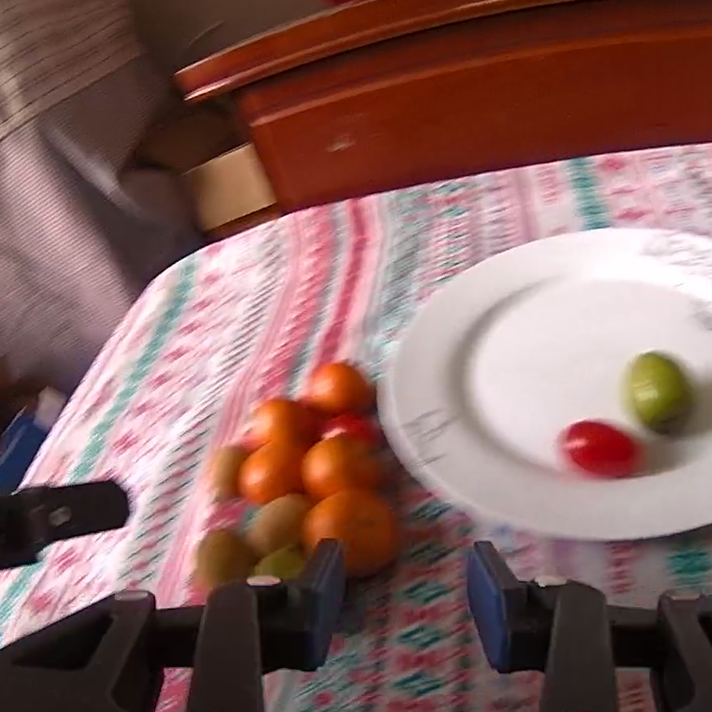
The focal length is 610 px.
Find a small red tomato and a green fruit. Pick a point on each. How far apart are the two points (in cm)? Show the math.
Small red tomato: at (595, 446), depth ≈ 21.0 cm
Green fruit: at (659, 391), depth ≈ 21.0 cm
Offset across the image ≈ 3.2 cm
Depth offset = 21.0 - 21.0 = 0.0 cm
Straight-line distance = √(offset across the image² + depth offset²) = √(3.2² + 0.0²) = 3.2 cm
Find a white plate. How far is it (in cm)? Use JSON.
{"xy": [523, 347], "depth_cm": 28.5}
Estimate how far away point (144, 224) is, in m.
0.572
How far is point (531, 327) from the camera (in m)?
0.292
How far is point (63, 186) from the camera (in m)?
0.505
